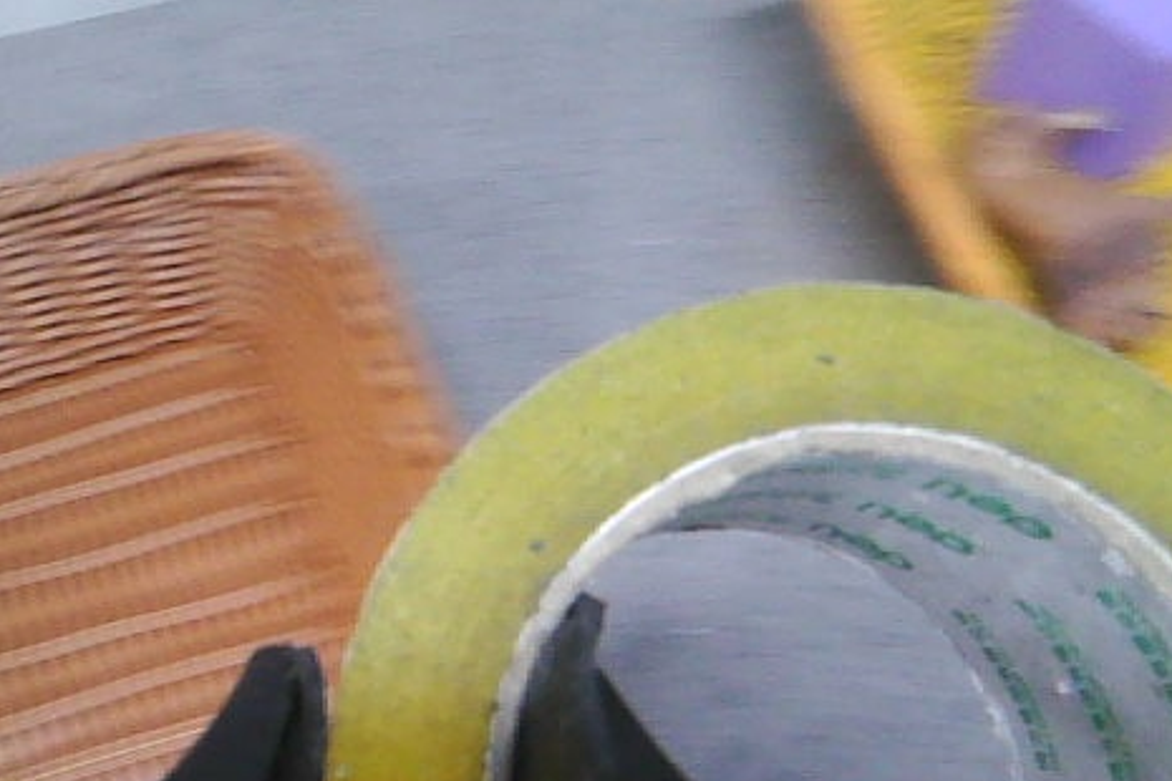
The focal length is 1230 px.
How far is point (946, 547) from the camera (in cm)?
14.2
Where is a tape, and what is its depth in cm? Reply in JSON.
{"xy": [933, 434], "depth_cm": 11.3}
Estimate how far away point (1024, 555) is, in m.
0.130
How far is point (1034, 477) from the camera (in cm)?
11.4
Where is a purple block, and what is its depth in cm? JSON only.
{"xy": [1125, 31], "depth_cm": 40.3}
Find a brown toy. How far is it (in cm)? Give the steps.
Location: (1090, 238)
Edge pixels: (965, 162), (1163, 267)
Size in pixels = √((1163 − 965)² + (267 − 162)²) = 224 px
Physical size ≈ 7.2 cm
Distance = focal length × physical size ÷ size in pixels = 1230 × 7.2 ÷ 224 = 39.5 cm
